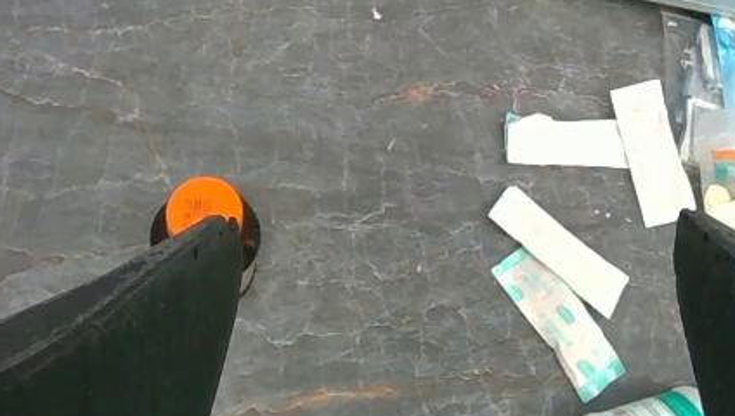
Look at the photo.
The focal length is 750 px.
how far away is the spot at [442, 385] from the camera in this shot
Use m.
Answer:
Looks like 0.392 m.
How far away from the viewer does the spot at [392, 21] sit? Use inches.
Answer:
I'd say 17.8 in.
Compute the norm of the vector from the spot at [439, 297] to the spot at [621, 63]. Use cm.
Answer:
roughly 20.3 cm
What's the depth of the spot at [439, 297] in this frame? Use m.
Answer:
It's about 0.406 m away.
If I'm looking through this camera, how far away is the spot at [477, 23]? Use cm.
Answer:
About 46.2 cm.
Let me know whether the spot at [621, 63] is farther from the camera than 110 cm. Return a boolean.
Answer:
False
